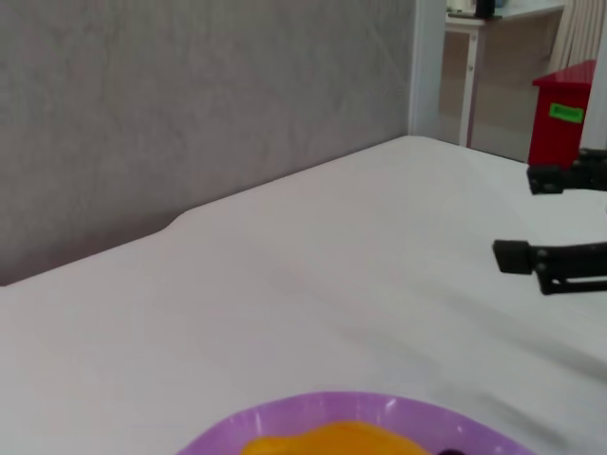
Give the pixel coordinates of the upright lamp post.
no upright lamp post in this image
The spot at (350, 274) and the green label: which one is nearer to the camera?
spot at (350, 274)
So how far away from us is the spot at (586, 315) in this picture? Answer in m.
0.417
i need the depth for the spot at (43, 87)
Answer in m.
0.476
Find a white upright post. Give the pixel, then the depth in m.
(429, 68), 0.738m
